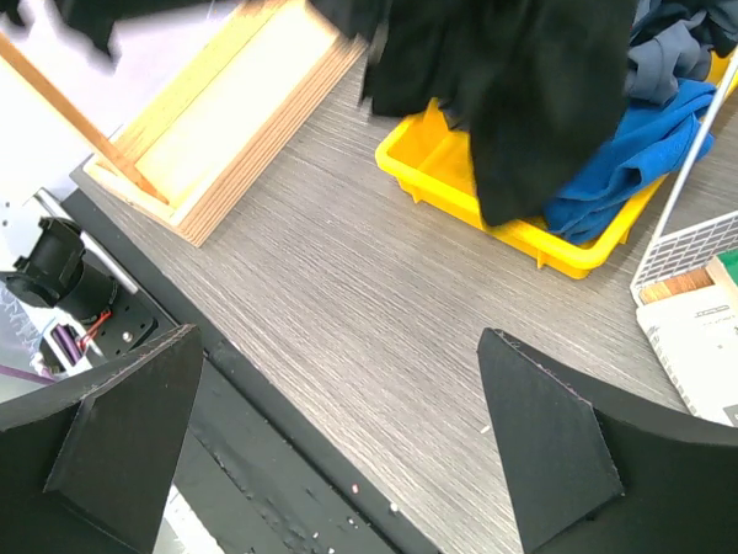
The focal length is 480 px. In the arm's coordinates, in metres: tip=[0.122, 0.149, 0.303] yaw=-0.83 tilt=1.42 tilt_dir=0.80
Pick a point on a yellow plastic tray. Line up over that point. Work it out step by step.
Yellow plastic tray: pixel (427, 156)
Going straight down, the gripper lands at: (460, 476)
Error right in the image ≈ 0.001 m
Error up in the image ≈ 0.342 m
Image right, in the arm's axes = (cos(yaw), sin(yaw)) = (cos(-0.83), sin(-0.83)) = (0.675, -0.738)
Image up, in the arm's axes = (-sin(yaw), cos(yaw)) = (0.738, 0.675)
Move = error right × image right + error up × image up = 0.001 × (0.675, -0.738) + 0.342 × (0.738, 0.675) = (0.253, 0.230) m
Target = tip + move = (0.122, 0.149) + (0.253, 0.230) = (0.375, 0.379) m
Distance to move = √(0.253² + 0.230²) = 0.342 m
Already lined up (within 0.02 m)? 0.342 ≥ 0.02, so no
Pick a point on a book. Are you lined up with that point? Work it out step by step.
Book: pixel (690, 328)
Going straight down, the gripper lands at: (460, 476)
Error right in the image ≈ 0.187 m
Error up in the image ≈ 0.093 m
Image right, in the arm's axes = (cos(yaw), sin(yaw)) = (cos(-0.83), sin(-0.83)) = (0.675, -0.738)
Image up, in the arm's axes = (-sin(yaw), cos(yaw)) = (0.738, 0.675)
Move = error right × image right + error up × image up = 0.187 × (0.675, -0.738) + 0.093 × (0.738, 0.675) = (0.195, -0.075) m
Target = tip + move = (0.122, 0.149) + (0.195, -0.075) = (0.317, 0.074) m
Distance to move = √(0.195² + (-0.075)²) = 0.209 m
Lined up (within 0.02 m)? 0.209 ≥ 0.02, so no
